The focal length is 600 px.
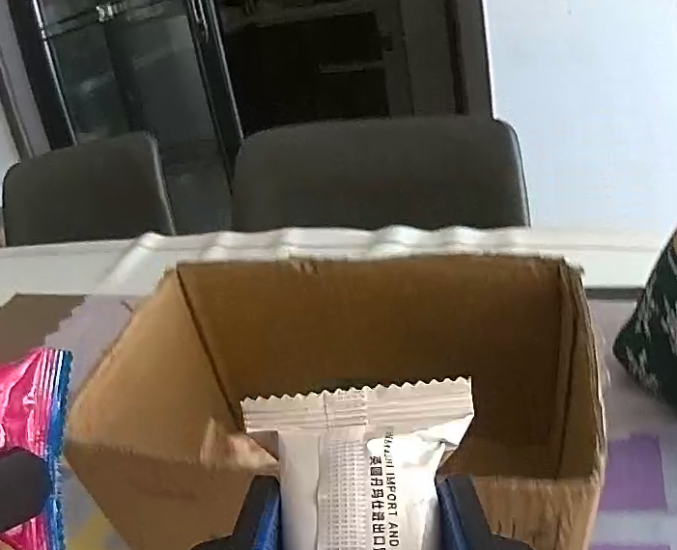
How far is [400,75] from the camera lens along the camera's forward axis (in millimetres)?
1621

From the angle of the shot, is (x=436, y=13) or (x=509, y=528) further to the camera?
(x=436, y=13)

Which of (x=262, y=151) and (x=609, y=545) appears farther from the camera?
(x=262, y=151)

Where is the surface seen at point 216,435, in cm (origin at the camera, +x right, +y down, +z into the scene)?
(-8.2, 10.6, 38.1)

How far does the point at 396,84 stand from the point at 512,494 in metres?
1.590

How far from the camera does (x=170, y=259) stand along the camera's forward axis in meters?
0.735

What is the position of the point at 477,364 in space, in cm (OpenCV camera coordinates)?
(8.1, 5.1, 33.6)

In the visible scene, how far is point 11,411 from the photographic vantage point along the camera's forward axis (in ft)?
0.450

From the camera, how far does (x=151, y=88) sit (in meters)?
1.715

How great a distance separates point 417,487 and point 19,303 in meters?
0.755

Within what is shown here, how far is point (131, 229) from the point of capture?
92.9cm

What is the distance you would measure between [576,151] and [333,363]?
114.5cm

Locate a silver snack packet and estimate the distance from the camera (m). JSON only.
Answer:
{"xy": [362, 508], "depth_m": 0.103}

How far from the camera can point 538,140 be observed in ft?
4.321

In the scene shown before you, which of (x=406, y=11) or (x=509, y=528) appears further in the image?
(x=406, y=11)

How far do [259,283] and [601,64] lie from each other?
114.3 centimetres

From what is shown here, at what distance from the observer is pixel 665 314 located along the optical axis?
0.339m

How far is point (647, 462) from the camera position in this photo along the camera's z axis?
13.34 inches
